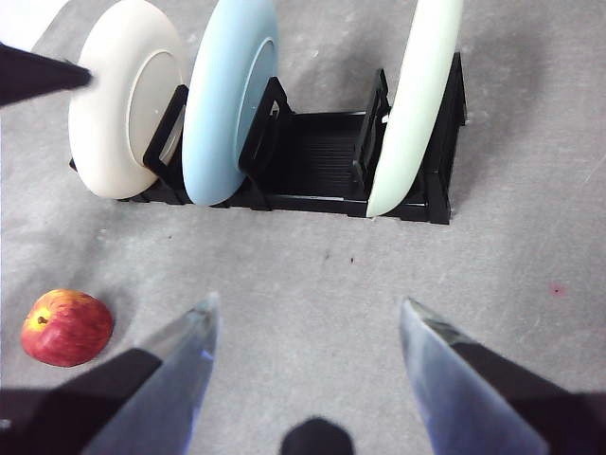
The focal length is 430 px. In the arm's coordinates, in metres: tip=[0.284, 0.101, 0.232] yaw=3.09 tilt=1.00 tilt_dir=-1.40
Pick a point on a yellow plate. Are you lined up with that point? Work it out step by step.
Yellow plate: pixel (118, 114)
Spot straight below the gripper: (407, 425)
Error right in the picture ≈ -0.208 m
Error up in the picture ≈ 0.244 m
Picture right, in the arm's axes = (cos(yaw), sin(yaw)) = (cos(3.09), sin(3.09)) = (-0.999, 0.052)
Picture up, in the arm's axes = (-sin(yaw), cos(yaw)) = (-0.052, -0.999)
Move = error right × picture right + error up × picture up = -0.208 × (-0.999, 0.052) + 0.244 × (-0.052, -0.999) = (0.195, -0.255) m
Goal = tip + move = (0.284, 0.101) + (0.195, -0.255) = (0.479, -0.154) m
Distance to move = √(0.195² + (-0.255)²) = 0.321 m
Lined up (within 0.02 m)? 0.321 ≥ 0.02, so no
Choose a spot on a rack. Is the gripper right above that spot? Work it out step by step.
Rack: pixel (312, 152)
Spot straight below the gripper: (407, 425)
Error right in the picture ≈ -0.065 m
Error up in the picture ≈ 0.265 m
Picture right, in the arm's axes = (cos(yaw), sin(yaw)) = (cos(3.09), sin(3.09)) = (-0.999, 0.052)
Picture up, in the arm's axes = (-sin(yaw), cos(yaw)) = (-0.052, -0.999)
Move = error right × picture right + error up × picture up = -0.065 × (-0.999, 0.052) + 0.265 × (-0.052, -0.999) = (0.051, -0.268) m
Goal = tip + move = (0.284, 0.101) + (0.051, -0.268) = (0.335, -0.167) m
Distance to move = √(0.051² + (-0.268)²) = 0.273 m
Lined up (within 0.02 m)? 0.273 ≥ 0.02, so no
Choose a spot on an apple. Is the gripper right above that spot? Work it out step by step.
Apple: pixel (64, 327)
Spot straight below the gripper: (407, 425)
Error right in the picture ≈ -0.295 m
Error up in the picture ≈ 0.088 m
Picture right, in the arm's axes = (cos(yaw), sin(yaw)) = (cos(3.09), sin(3.09)) = (-0.999, 0.052)
Picture up, in the arm's axes = (-sin(yaw), cos(yaw)) = (-0.052, -0.999)
Move = error right × picture right + error up × picture up = -0.295 × (-0.999, 0.052) + 0.088 × (-0.052, -0.999) = (0.290, -0.103) m
Goal = tip + move = (0.284, 0.101) + (0.290, -0.103) = (0.574, -0.002) m
Distance to move = √(0.290² + (-0.103)²) = 0.308 m
Lined up (within 0.02 m)? 0.308 ≥ 0.02, so no
